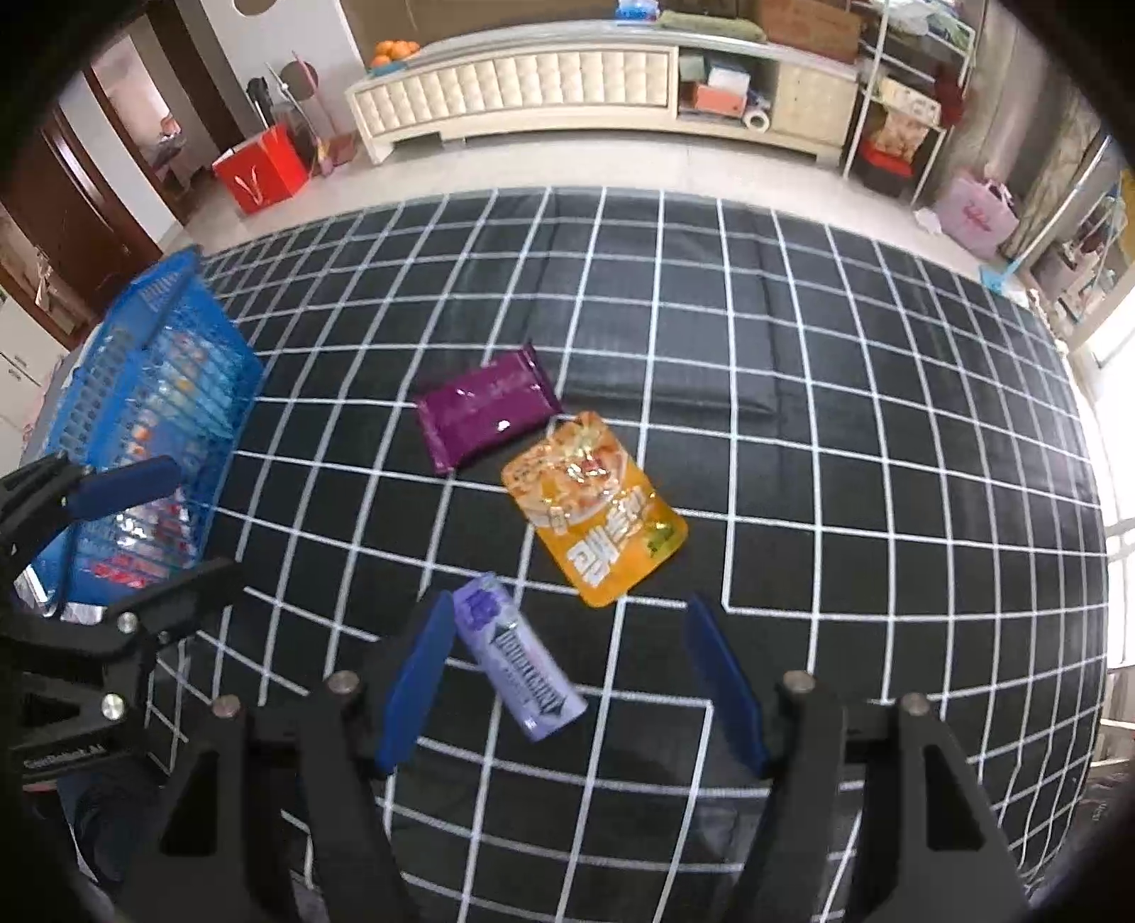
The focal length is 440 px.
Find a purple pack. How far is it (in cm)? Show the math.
Location: (486, 407)
Edges: (424, 439), (547, 375)
Size in the image = √((547 − 424)² + (439 − 375)²) = 139 px
True size ≈ 7.9 cm
Depth = focal length × true size / size in the image = 440 × 7.9 / 139 = 25.0 cm
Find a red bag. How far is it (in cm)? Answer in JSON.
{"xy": [263, 171], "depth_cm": 112.6}
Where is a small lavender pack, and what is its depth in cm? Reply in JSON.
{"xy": [518, 657], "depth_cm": 18.0}
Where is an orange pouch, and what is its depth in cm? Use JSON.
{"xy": [594, 508], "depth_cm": 22.0}
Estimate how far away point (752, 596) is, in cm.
19.8
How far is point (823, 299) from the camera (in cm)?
26.1
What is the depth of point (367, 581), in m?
0.219
